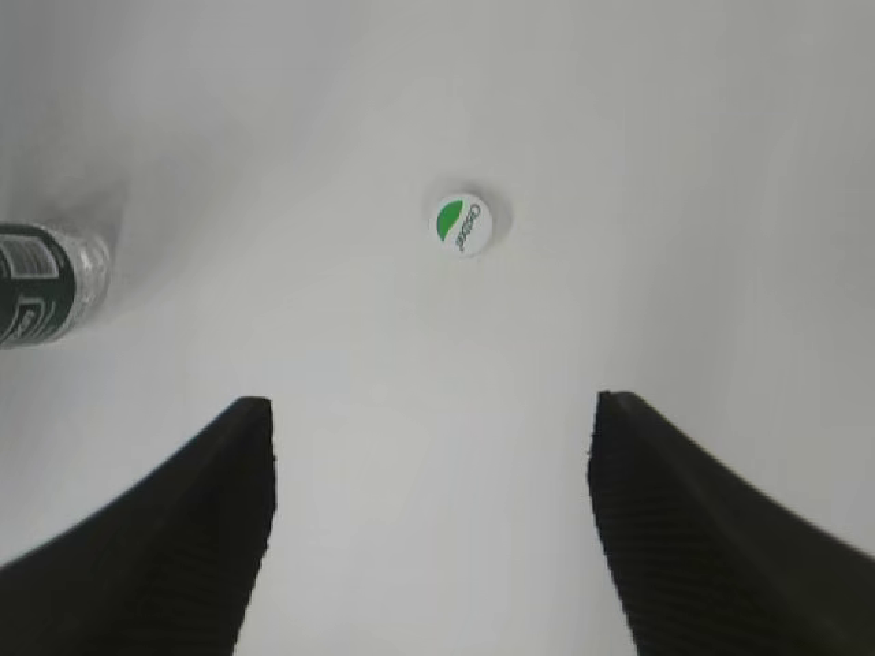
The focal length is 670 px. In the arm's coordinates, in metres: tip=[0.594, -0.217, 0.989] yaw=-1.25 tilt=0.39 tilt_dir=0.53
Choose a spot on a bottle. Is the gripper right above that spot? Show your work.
Bottle: pixel (52, 267)
Going straight down, the gripper lands at: (463, 335)
Gap right in the picture ≈ -0.178 m
Gap up in the picture ≈ 0.035 m
Picture right, in the arm's axes = (cos(yaw), sin(yaw)) = (cos(-1.25), sin(-1.25)) = (0.315, -0.949)
Picture up, in the arm's axes = (-sin(yaw), cos(yaw)) = (0.949, 0.315)
Move = gap right · picture right + gap up · picture up = -0.178 · (0.315, -0.949) + 0.035 · (0.949, 0.315) = (-0.023, 0.180) m
New position = tip + move = (0.594, -0.217) + (-0.023, 0.180) = (0.571, -0.037) m
Length of the move = √((-0.023)² + 0.180²) = 0.181 m
Lined up (within 0.02 m)? 0.181 ≥ 0.02, so no
